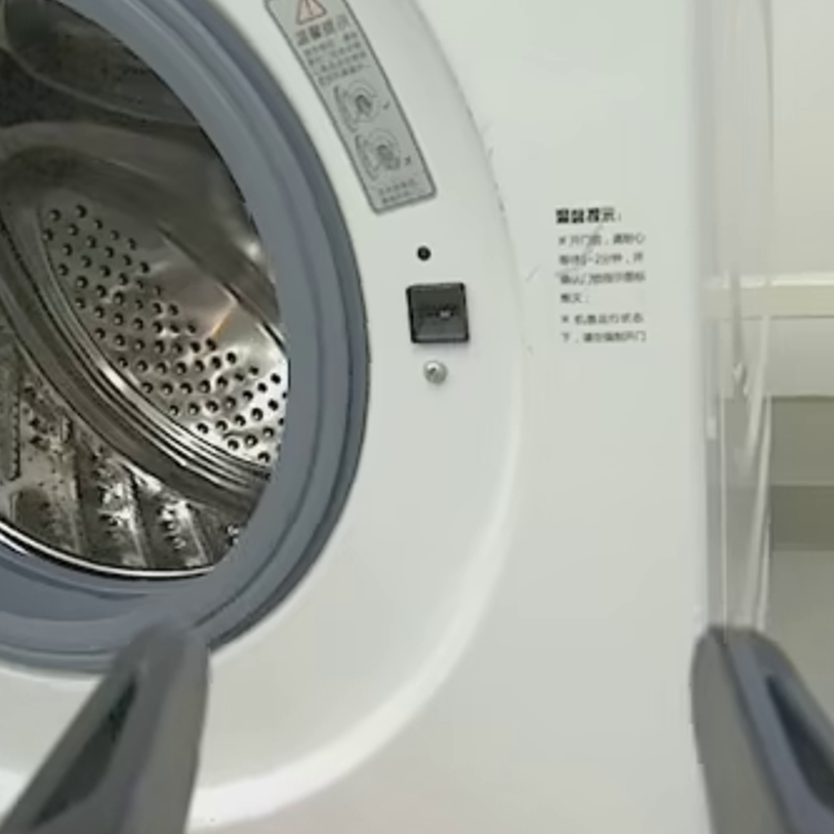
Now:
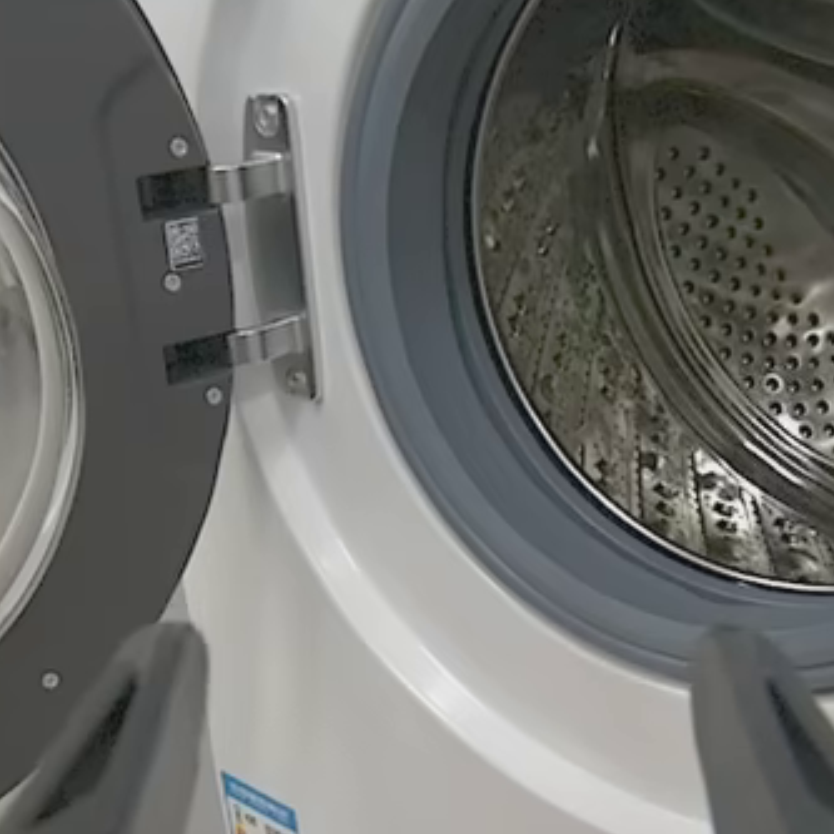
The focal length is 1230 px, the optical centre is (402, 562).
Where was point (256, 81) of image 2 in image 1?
out of view
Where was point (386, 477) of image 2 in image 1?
out of view
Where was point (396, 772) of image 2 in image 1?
out of view
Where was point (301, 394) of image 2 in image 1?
out of view
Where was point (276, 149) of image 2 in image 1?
out of view
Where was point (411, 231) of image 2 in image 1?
out of view
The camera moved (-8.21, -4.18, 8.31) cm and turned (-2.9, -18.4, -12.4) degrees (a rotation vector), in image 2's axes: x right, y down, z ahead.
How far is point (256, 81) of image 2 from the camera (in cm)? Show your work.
Same point in image 1: out of view, so can't triangulate
Depth by eye: about 57.2 cm
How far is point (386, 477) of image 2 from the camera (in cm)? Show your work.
Same point in image 1: out of view, so can't triangulate
Depth by eye: about 61.8 cm
